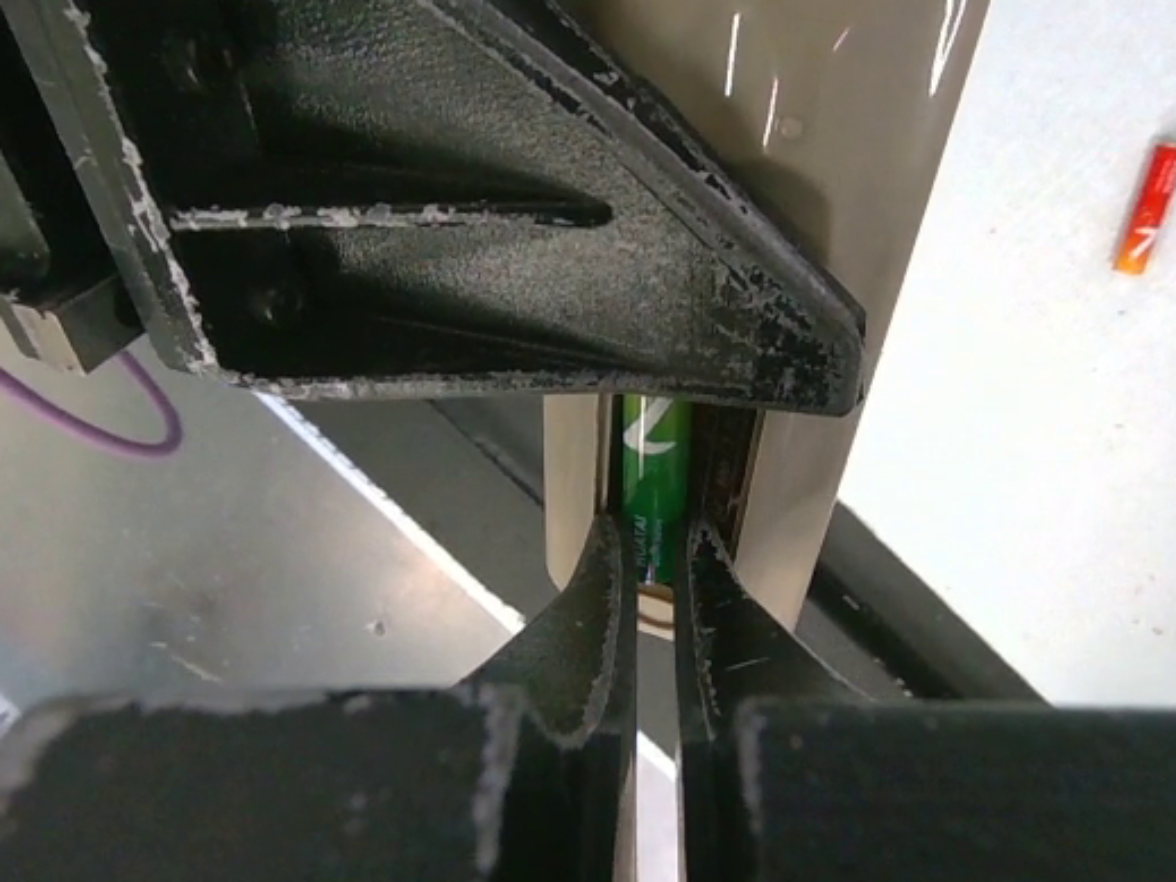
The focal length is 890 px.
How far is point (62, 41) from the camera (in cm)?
8.7
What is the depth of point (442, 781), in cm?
3.2
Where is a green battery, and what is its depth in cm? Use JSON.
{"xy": [653, 422], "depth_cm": 12.5}
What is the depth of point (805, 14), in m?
0.09
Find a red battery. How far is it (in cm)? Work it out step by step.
Pixel: (1168, 157)
Edge pixels: (1127, 274), (1174, 144)
Apparent size = sqrt((1174 - 1127)^2 + (274 - 144)^2) = 138 px
Actual size: about 4.4 cm
Distance = focal length * actual size / apparent size = 890 * 4.4 / 138 = 28.4 cm
